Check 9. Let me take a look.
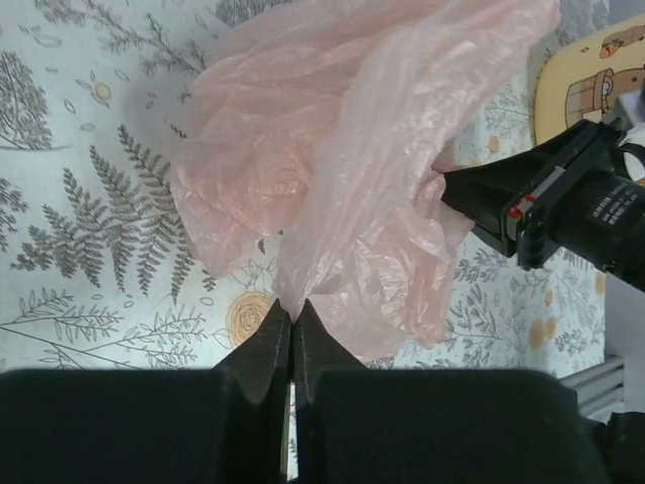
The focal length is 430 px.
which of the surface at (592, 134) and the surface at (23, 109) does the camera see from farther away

The surface at (592, 134)

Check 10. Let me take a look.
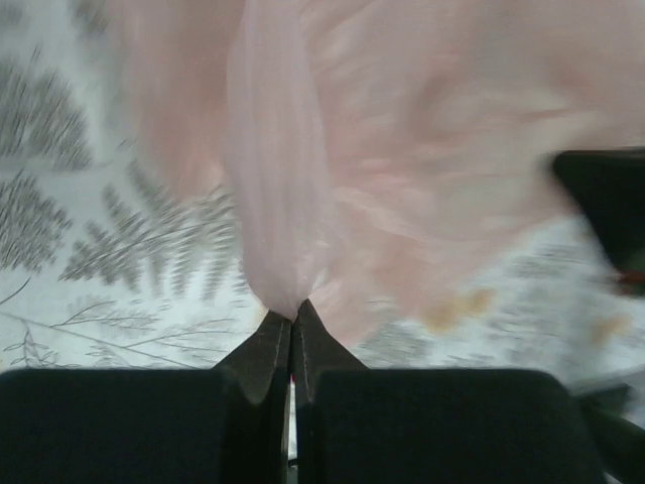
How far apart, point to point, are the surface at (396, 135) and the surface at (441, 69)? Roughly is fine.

0.06m

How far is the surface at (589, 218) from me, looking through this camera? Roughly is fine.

0.25m

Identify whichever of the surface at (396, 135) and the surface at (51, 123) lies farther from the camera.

The surface at (396, 135)

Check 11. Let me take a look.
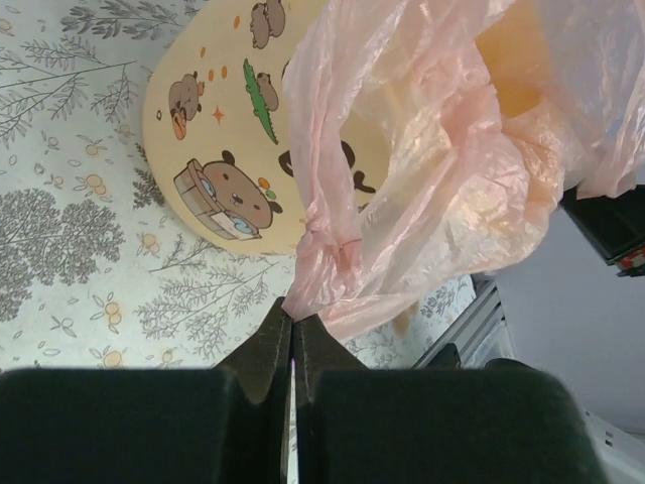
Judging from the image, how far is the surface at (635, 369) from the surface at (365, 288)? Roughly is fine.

0.78m

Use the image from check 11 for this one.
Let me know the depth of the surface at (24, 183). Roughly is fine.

0.28m

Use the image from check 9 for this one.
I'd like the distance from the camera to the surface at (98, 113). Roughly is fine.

0.22m

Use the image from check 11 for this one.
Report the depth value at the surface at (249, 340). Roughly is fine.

0.10m

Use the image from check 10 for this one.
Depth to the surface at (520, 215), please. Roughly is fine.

0.38m

